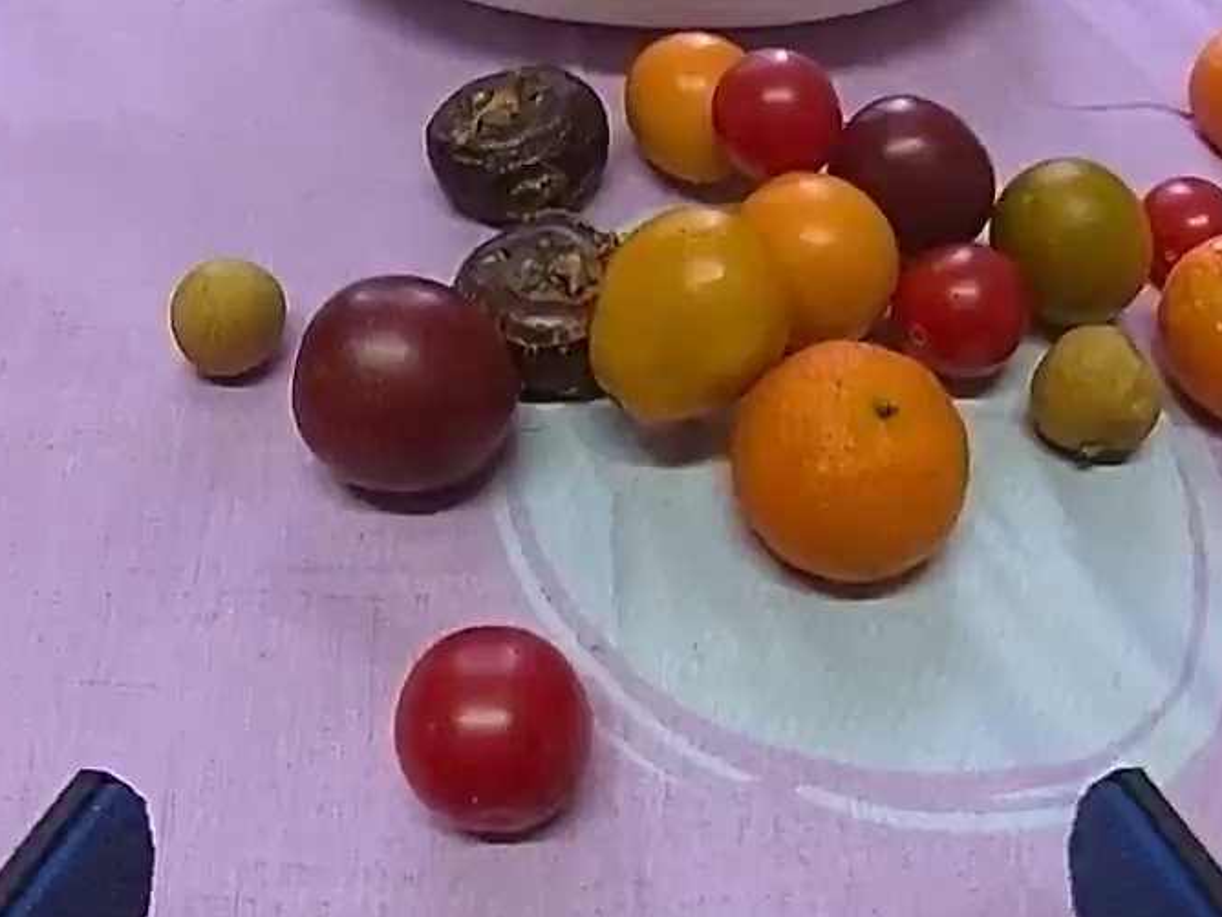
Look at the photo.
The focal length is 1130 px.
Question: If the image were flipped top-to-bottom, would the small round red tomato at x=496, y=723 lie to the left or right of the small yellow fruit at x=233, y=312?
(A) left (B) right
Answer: (B)

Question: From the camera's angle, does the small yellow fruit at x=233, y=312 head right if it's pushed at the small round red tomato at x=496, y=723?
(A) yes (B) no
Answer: (A)

